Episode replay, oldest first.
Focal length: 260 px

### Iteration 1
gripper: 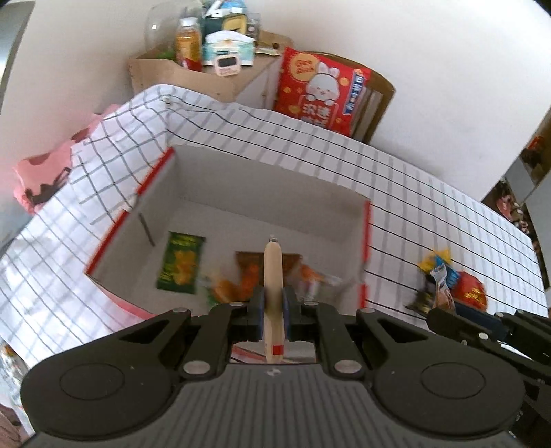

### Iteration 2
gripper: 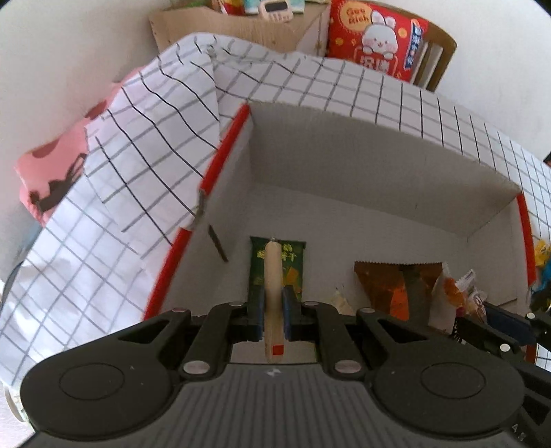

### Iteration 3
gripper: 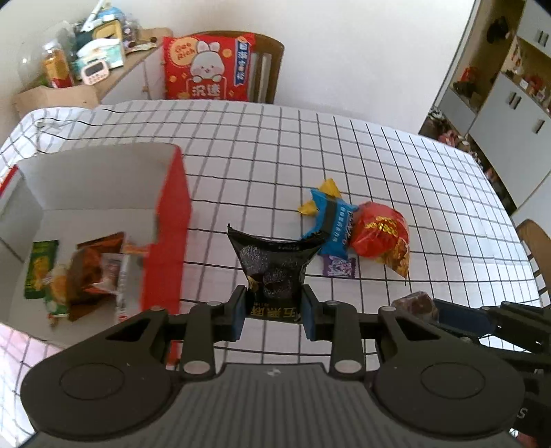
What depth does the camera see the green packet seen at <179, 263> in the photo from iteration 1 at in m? 0.329 metres
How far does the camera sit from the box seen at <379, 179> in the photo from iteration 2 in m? 0.228 metres
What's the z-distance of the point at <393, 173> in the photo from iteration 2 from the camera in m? 0.216 metres
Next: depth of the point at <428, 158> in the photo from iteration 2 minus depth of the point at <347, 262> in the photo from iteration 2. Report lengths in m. -0.056 metres
